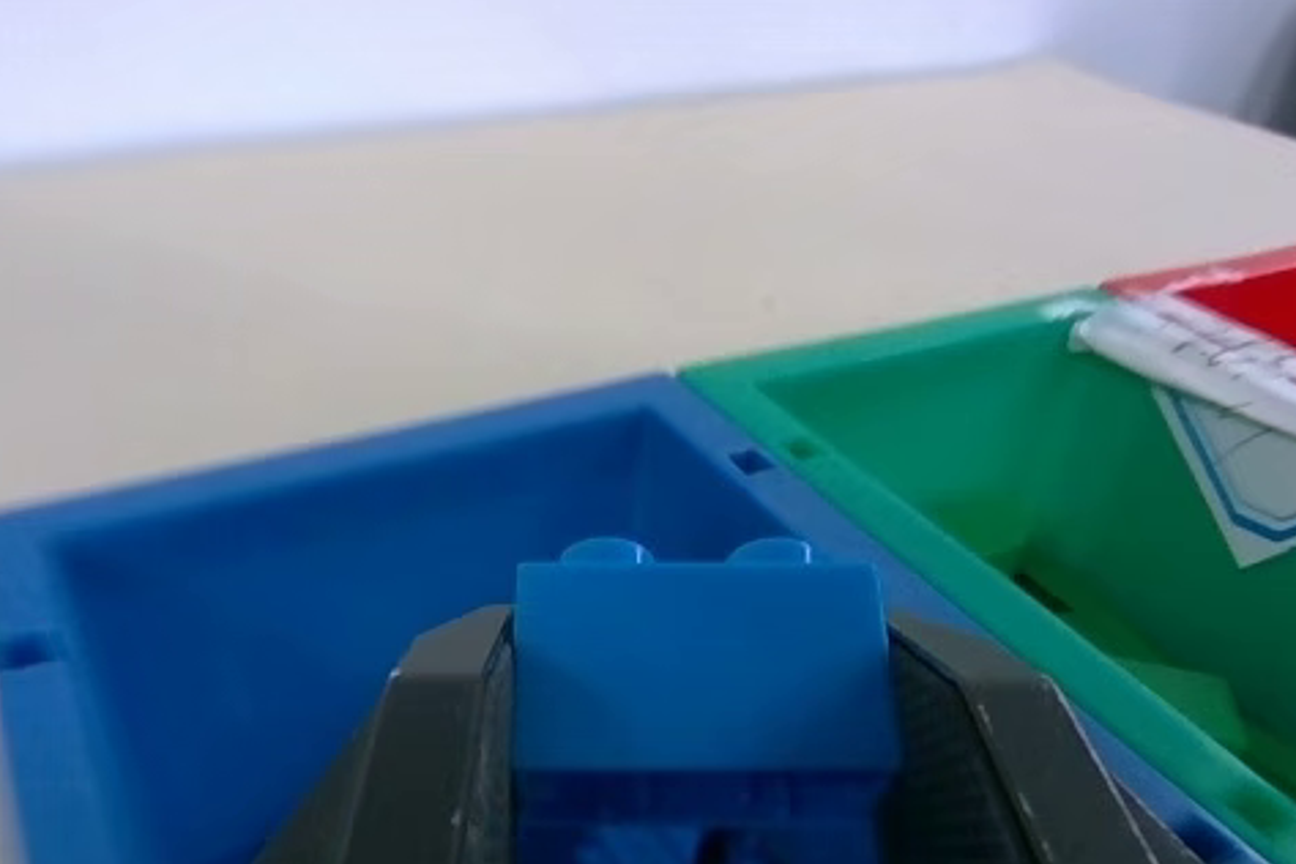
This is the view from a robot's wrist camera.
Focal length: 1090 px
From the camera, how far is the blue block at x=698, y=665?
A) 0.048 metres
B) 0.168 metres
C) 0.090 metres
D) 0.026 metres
C

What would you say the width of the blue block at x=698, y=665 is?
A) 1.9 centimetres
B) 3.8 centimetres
A

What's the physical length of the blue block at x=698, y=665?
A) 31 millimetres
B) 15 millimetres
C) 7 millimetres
A

